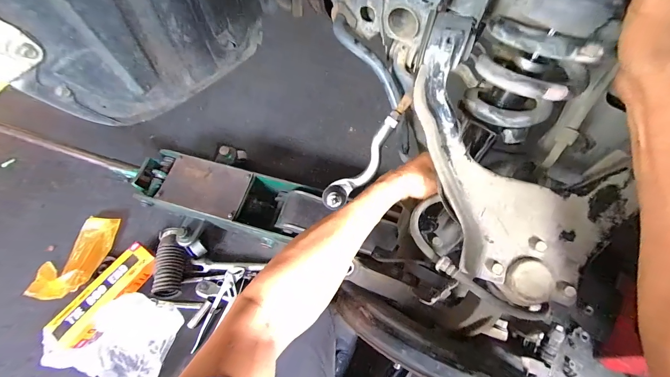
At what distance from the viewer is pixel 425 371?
1.059ft

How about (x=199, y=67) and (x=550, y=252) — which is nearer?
(x=550, y=252)

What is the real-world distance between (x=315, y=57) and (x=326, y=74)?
0.069 metres

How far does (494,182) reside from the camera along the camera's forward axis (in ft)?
1.095

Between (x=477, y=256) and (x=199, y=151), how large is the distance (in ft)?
3.593

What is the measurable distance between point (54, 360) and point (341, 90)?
3.615 ft

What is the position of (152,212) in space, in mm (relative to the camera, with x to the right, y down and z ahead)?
(-521, 68, 870)

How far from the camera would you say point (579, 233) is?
31.3cm

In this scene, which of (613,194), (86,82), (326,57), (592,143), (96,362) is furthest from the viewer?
(326,57)

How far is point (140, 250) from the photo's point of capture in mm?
832

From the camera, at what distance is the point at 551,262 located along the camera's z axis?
1.036 ft

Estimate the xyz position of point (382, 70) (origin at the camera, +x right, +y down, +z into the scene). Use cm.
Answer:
(9.9, -24.3, 62.9)

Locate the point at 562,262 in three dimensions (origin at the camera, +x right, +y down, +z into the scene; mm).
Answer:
(235, 76, 315)

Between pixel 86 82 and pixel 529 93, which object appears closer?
pixel 529 93

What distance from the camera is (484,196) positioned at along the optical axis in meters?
0.334

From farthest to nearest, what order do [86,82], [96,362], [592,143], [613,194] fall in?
[96,362] → [592,143] → [86,82] → [613,194]

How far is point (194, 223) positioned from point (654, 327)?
0.879 meters

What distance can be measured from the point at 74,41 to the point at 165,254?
62.4 centimetres

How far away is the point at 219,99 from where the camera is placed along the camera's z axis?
3.667 ft

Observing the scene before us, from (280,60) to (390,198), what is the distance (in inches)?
34.48

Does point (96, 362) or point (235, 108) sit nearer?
point (96, 362)

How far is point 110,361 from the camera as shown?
29.66 inches

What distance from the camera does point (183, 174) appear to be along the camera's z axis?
0.832m
